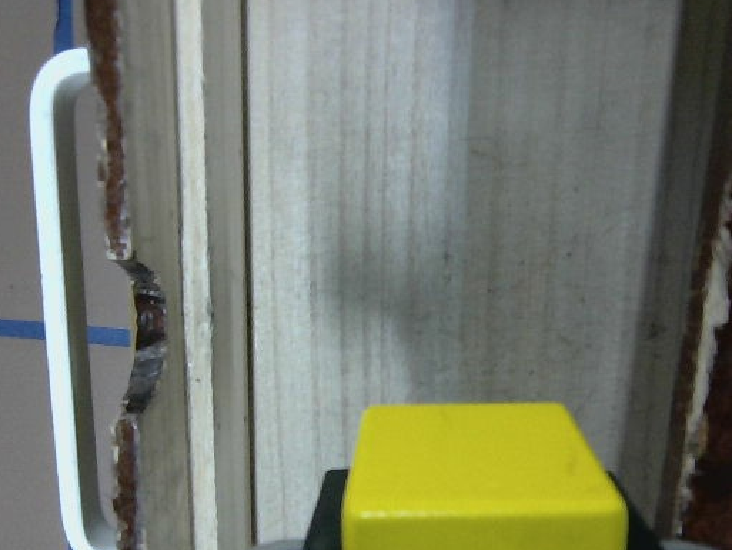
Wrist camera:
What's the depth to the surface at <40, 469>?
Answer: Its depth is about 38.8 centimetres.
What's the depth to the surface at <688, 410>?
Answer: Its depth is about 14.8 centimetres.
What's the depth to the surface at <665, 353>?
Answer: Its depth is about 23.0 centimetres.
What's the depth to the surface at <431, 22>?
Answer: Its depth is about 22.0 centimetres.
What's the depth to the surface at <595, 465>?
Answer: Its depth is about 12.3 centimetres.
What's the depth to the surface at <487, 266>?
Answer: Its depth is about 23.0 centimetres.
